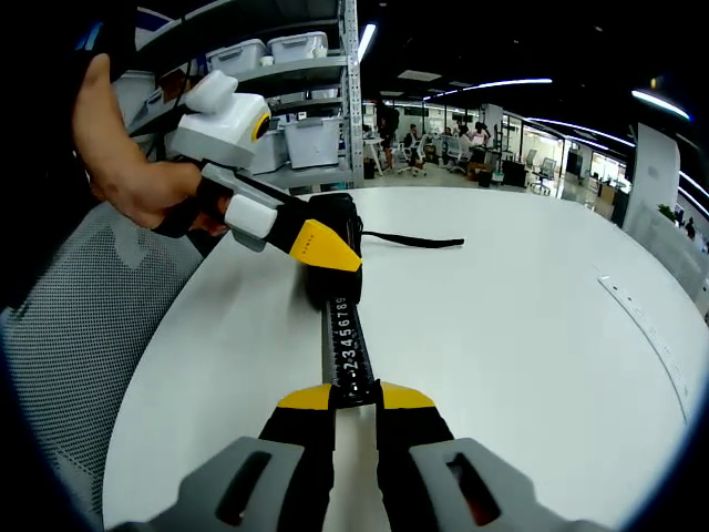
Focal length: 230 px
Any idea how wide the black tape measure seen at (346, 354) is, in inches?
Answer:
1 inch
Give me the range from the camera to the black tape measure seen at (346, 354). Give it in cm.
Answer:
13 centimeters
